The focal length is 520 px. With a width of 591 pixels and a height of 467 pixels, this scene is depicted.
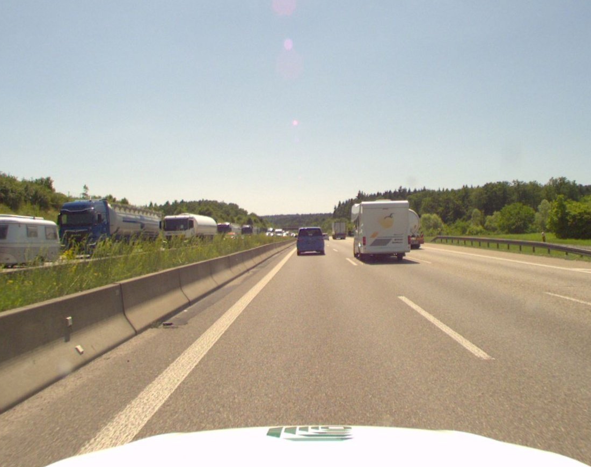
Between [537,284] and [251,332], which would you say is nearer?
[251,332]

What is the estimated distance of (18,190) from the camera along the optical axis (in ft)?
182

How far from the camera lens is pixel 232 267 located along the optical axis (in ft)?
61.6

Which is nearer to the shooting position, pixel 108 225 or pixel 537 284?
pixel 537 284

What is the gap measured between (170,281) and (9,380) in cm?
586

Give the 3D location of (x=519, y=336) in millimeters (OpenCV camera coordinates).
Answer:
(3145, 1420, 7268)

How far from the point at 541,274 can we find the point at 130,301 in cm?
1307

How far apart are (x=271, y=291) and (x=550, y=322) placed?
23.4ft

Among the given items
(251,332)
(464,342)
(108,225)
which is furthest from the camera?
(108,225)

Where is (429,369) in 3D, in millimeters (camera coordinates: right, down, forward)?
(1453, 1451, 5635)

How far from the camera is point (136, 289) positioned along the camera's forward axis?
859 centimetres

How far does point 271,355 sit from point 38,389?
262 centimetres

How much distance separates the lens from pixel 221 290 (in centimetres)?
1425

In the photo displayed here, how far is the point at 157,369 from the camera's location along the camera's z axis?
5887 millimetres

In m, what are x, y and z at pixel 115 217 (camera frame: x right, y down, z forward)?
(-13.09, -1.15, 37.98)

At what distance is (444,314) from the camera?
922 centimetres

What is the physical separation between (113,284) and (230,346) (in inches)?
84.2

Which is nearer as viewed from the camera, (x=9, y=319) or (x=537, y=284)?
(x=9, y=319)

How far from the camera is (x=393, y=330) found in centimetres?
777

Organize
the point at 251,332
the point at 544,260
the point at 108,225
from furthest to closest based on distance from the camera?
the point at 108,225 > the point at 544,260 > the point at 251,332

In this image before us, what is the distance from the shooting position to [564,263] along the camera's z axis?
21.0m

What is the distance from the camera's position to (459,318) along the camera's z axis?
28.6ft

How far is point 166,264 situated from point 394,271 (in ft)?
33.3
